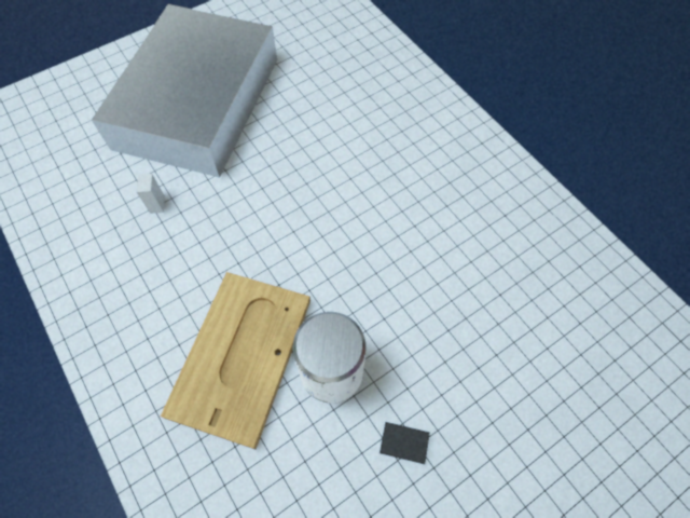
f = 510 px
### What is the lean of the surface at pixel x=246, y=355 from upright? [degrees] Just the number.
90

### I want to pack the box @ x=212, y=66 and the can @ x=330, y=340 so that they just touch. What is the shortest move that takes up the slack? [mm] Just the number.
288

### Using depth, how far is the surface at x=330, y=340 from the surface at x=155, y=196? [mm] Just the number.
333

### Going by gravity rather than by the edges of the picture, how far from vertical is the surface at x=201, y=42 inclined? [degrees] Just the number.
90

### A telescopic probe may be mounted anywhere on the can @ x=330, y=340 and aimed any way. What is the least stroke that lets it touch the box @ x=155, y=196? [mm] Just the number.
287

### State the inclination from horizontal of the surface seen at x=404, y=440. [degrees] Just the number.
0

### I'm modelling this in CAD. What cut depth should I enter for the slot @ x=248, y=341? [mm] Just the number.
9

